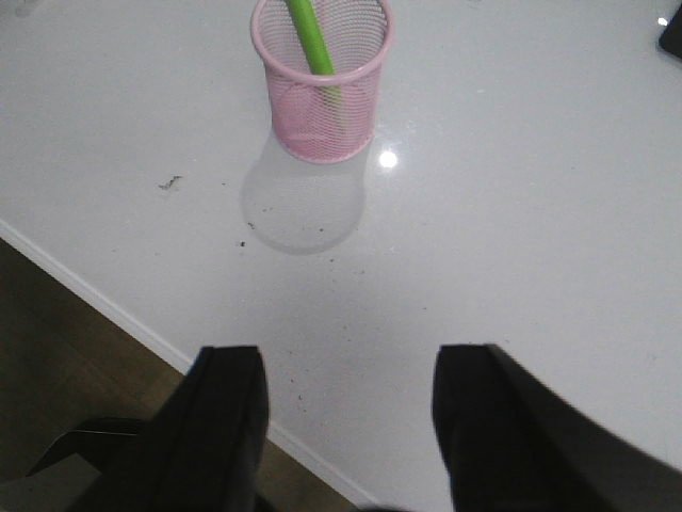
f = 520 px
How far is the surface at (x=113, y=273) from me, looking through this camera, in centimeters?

about 36.6 centimeters

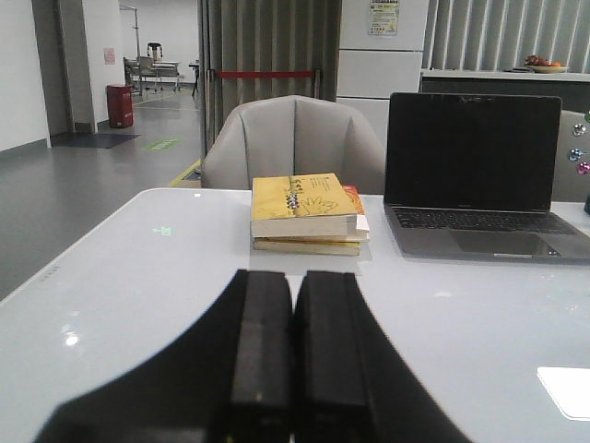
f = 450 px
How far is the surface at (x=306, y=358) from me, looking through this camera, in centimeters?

about 8.0 centimeters

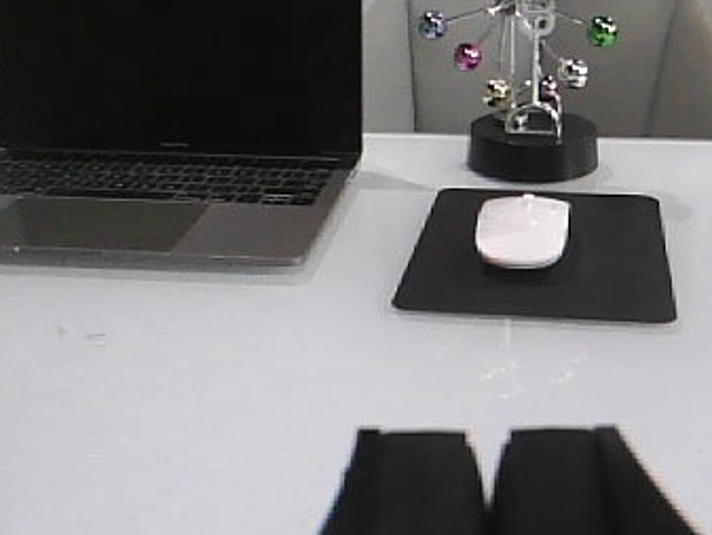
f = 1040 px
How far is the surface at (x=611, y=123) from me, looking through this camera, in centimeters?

about 101.8 centimeters

